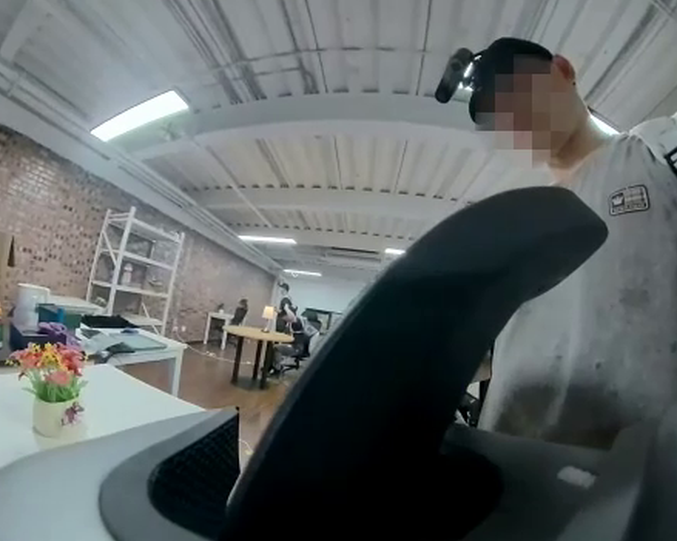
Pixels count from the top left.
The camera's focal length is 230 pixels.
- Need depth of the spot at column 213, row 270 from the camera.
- That's 4.77 m.
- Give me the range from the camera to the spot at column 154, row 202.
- 3.01 m from the camera.
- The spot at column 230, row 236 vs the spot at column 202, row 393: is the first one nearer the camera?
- no
